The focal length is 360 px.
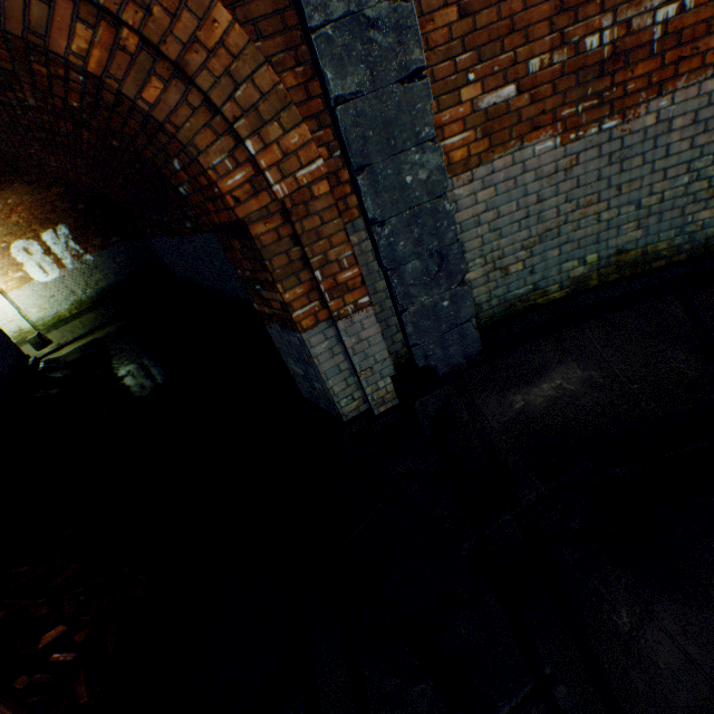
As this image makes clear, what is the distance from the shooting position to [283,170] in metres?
2.39

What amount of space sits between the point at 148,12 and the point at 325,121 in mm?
1071

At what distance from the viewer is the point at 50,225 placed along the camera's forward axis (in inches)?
510

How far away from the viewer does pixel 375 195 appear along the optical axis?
2.60m

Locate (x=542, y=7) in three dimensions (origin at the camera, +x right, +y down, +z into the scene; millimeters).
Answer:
(1261, -2375, 2424)

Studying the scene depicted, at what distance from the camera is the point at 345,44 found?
7.09 feet

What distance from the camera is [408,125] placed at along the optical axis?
8.04ft

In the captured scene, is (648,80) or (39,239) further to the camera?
(39,239)

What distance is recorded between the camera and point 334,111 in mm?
2320

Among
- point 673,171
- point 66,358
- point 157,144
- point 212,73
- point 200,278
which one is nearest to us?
point 212,73

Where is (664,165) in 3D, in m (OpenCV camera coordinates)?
(2.56, -1.59, 2.97)

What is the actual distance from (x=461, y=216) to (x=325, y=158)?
48.5 inches

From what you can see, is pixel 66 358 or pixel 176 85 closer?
pixel 176 85

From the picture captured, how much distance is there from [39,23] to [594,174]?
12.5 ft

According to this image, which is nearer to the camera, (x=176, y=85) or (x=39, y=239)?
(x=176, y=85)

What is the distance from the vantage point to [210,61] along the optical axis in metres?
2.04

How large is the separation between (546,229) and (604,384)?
1.48m

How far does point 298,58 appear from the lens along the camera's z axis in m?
2.28

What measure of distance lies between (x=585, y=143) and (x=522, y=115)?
601 mm

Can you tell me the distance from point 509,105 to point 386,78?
3.41 ft

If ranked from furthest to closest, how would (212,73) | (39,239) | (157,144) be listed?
(39,239), (157,144), (212,73)

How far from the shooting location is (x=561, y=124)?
2799 millimetres

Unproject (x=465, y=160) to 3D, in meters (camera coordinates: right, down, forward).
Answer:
(0.86, -1.56, 2.83)
